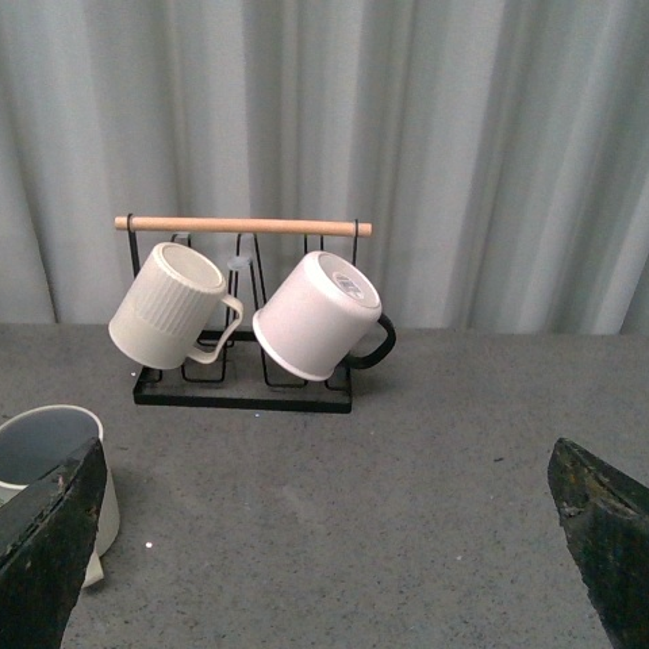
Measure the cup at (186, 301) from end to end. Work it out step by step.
True span ≈ 11.4 cm
Edge pixels: (148, 365), (210, 262)
Span in pixels = √((210 − 148)² + (365 − 262)²) = 120 px
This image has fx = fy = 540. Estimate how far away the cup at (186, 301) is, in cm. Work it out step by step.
Distance from the camera = focal length × true span ÷ span in pixels = 540 × 11.4 ÷ 120 = 51.3 cm
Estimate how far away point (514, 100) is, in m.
0.60
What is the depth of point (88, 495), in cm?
9.0
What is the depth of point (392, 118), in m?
0.61
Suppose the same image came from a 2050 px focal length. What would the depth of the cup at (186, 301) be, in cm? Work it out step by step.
Distance from the camera = focal length × true span ÷ span in pixels = 2050 × 11.4 ÷ 120 = 194.8 cm
